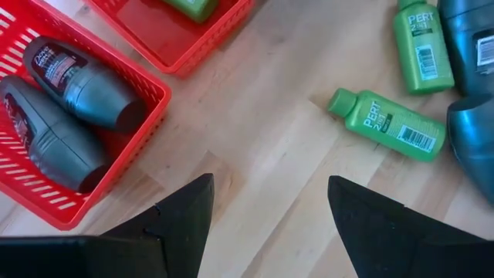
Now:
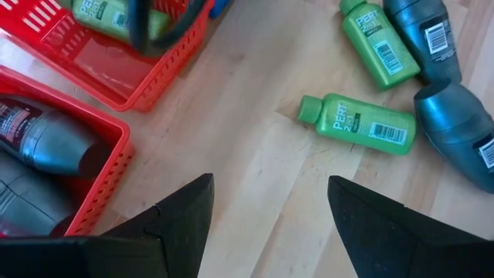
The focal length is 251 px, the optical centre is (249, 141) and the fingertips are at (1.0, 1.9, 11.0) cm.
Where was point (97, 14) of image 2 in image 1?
out of view
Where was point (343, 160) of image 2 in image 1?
[365, 158]
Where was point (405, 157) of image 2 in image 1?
[427, 164]
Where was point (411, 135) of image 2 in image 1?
[438, 144]
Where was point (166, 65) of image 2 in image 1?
[212, 36]
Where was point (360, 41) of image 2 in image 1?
[405, 39]
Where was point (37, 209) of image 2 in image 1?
[74, 154]
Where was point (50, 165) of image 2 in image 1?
[90, 115]
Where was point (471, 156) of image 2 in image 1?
[492, 174]
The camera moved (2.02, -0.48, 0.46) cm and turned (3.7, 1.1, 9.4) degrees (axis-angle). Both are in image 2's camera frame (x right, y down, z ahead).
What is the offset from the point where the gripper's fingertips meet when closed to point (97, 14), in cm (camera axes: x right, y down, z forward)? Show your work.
Match in image 1: out of view, so can't triangulate
Depth ~ 21.1 cm
Right of the camera ~ -12.9 cm
Down from the camera ~ -10.8 cm
From the fingertips = (right, down, depth) - fingertips = (-12.9, -10.8, 21.1) - (1.0, 1.9, 11.0) = (-13.9, -12.7, 10.1) cm
Is that point where the fingertips would close? no
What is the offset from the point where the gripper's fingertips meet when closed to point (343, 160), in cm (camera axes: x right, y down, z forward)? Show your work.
Match in image 1: (365, 158)
Lens distortion: small
Without the rotation = (365, 158) rotated by (-3.7, -1.1, -9.4) degrees = (362, 155)
Parallax in x = 362 - 343 = 19 px
Pixels from centre = 362 - 249 = 113 px
Depth = (focal length * move right - pixels from centre * move ahead) / parallax = (251 * 2.02 - 113 * 0.46) / 19 = (507.02 - 51.98) / 19 = 455.04 / 19 = 23.9 cm
Right of the camera = (x - centre x) * depth / focal length = (343 - 249) * 23.9 / 251 = 9.0 cm
Down from the camera = (y - centre y) * depth / focal length = (160 - 141) * 23.9 / 251 = 1.8 cm
From the fingertips = (right, down, depth) - fingertips = (9.0, 1.8, 23.9) - (1.0, 1.9, 11.0) = (8.0, -0.1, 12.9) cm
Is that point where the fingertips would close? no
